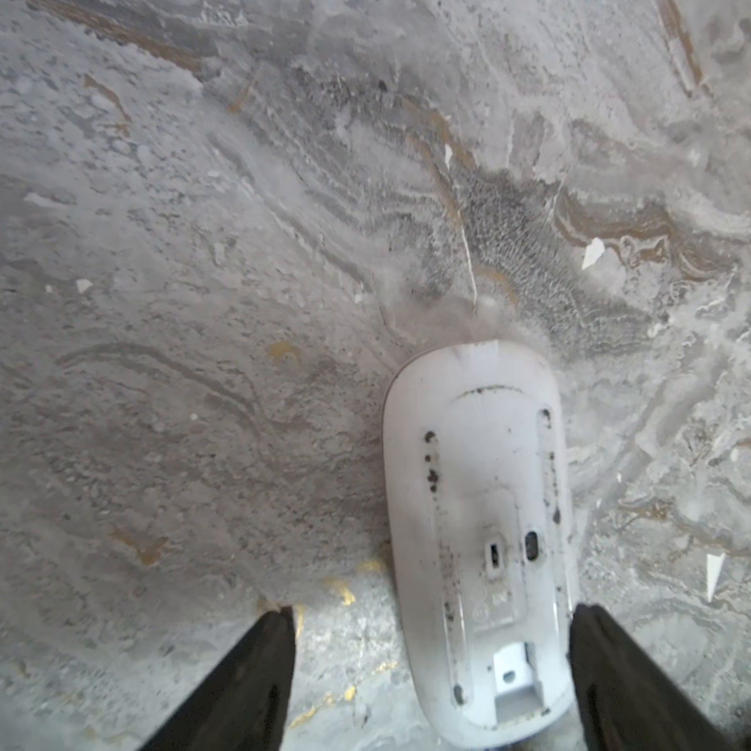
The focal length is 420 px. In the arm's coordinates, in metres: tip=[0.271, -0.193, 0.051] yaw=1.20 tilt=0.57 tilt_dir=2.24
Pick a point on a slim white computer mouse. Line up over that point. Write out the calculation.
Slim white computer mouse: pixel (479, 520)
Going straight down, the gripper lands at: (411, 586)
Error right in the picture: about 0.018 m
Error up in the picture: about 0.018 m
Picture right, in the arm's axes = (cos(yaw), sin(yaw)) = (cos(1.20), sin(1.20)) = (0.362, 0.932)
Picture up, in the arm's axes = (-sin(yaw), cos(yaw)) = (-0.932, 0.362)
Move = error right * picture right + error up * picture up = 0.018 * (0.362, 0.932) + 0.018 * (-0.932, 0.362) = (-0.010, 0.023) m
Target = tip + move = (0.271, -0.193) + (-0.010, 0.023) = (0.261, -0.170) m
Length of the move = sqrt((-0.010)^2 + 0.023^2) = 0.025 m
Lined up before the move (within 0.02 m)? 0.025 >= 0.02, so no
